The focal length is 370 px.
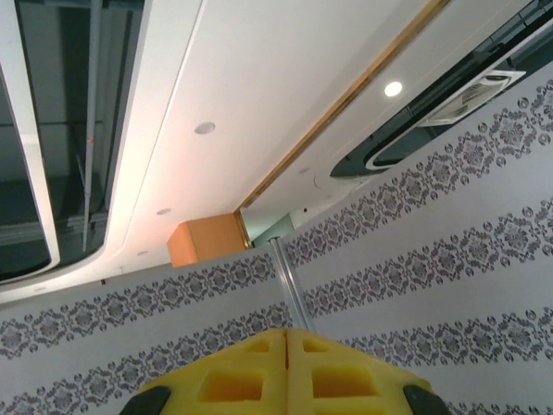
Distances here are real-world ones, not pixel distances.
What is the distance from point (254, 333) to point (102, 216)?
3225mm

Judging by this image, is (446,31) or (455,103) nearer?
(446,31)

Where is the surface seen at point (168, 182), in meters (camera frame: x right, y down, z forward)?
(-0.881, -0.199, 2.976)

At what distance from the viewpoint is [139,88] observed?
181.5 centimetres

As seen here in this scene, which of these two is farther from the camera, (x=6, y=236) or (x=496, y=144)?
(x=6, y=236)

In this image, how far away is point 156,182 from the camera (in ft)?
9.500

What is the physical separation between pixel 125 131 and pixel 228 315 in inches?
62.99

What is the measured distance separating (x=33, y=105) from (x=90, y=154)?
0.909 m

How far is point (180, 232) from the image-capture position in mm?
4115

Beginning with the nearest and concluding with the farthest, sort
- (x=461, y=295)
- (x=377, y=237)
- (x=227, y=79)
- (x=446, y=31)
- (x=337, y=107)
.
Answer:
(x=461, y=295) < (x=377, y=237) < (x=227, y=79) < (x=446, y=31) < (x=337, y=107)

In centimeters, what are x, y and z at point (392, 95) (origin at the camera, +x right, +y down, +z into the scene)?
(94.8, -91.4, 296.7)

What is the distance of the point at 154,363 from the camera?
29.90 inches

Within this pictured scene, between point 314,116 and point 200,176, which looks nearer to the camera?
point 314,116

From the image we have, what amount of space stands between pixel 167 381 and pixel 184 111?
2219 mm

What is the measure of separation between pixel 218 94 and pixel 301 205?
3037 millimetres

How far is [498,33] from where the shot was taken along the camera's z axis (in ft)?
9.505

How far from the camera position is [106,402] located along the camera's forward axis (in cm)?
69.7

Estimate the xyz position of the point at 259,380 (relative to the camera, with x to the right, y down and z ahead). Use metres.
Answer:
(-0.003, 0.033, 0.069)

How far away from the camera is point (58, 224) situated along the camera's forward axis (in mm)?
3538

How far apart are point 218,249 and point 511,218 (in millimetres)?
3661

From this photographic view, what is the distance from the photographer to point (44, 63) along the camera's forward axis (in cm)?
257.2

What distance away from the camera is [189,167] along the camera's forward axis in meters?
2.849

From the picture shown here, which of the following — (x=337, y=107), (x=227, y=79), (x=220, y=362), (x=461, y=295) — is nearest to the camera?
(x=220, y=362)
